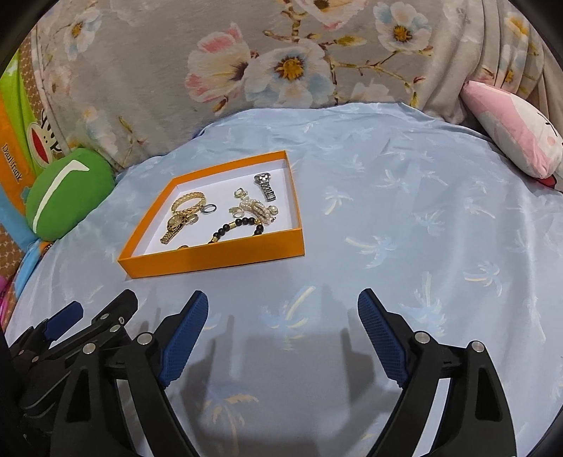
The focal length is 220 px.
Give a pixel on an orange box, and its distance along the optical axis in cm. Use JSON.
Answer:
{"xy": [218, 258], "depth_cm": 19.4}

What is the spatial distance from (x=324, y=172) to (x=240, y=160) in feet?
0.45

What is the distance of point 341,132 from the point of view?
401 mm

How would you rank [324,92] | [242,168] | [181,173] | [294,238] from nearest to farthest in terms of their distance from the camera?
[294,238] < [242,168] < [181,173] < [324,92]

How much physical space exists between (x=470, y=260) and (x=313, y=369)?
0.17 meters

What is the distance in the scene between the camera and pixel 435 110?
432 mm

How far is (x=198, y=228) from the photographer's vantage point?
10.54 inches

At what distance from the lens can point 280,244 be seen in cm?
18.6

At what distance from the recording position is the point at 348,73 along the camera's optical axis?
0.43 metres

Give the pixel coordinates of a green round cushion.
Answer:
(68, 191)

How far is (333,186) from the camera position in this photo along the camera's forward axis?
285 mm

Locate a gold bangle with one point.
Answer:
(187,202)

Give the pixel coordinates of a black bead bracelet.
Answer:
(235, 224)

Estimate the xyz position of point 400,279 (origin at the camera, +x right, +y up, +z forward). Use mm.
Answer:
(96, -41, 155)

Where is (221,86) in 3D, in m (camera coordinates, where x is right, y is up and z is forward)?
(-0.148, 0.354, 0.443)

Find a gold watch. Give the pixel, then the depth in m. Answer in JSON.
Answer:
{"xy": [172, 227], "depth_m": 0.263}

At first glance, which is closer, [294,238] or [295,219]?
[294,238]

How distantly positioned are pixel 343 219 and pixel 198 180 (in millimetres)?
261

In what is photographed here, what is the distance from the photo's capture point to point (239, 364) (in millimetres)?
127

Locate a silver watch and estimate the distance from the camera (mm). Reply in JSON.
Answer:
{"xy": [266, 187], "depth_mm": 297}

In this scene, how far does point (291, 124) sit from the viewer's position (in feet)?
1.44

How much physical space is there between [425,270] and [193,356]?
201mm

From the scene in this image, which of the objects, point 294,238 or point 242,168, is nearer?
point 294,238
